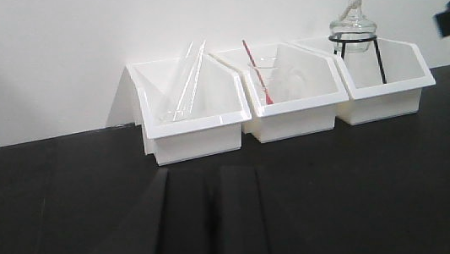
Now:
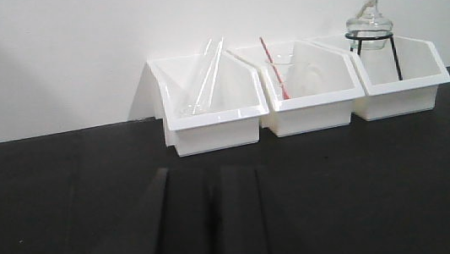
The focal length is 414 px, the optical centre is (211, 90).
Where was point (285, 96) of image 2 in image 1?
[269, 101]
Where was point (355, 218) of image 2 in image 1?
[341, 229]
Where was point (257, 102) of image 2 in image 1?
[239, 108]
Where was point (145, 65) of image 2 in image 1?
[124, 70]
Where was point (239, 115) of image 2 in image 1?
[221, 121]
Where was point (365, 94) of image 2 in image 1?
[349, 98]
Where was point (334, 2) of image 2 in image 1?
[317, 4]
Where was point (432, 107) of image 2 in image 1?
[416, 110]
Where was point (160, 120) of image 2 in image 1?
[140, 127]
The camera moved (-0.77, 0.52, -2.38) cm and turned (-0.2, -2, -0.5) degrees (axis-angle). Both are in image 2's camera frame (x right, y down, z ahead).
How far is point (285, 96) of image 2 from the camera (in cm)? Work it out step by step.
Match in image 1: (269, 101)
Lens distortion: small
With the camera's turn undone = (269, 101) rotated by (0.2, 2, 0.5) degrees = (284, 100)
Shift in y = 100 - 96 = 4 px, too small to triangulate
Estimated depth ≈ 75.6 cm
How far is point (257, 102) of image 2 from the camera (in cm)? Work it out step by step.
Match in image 1: (239, 108)
Lens distortion: small
With the camera's turn undone = (239, 108) rotated by (0.2, 2, 0.5) degrees = (253, 107)
Shift in y = 107 - 102 = 5 px, too small to triangulate
Estimated depth ≈ 62.7 cm
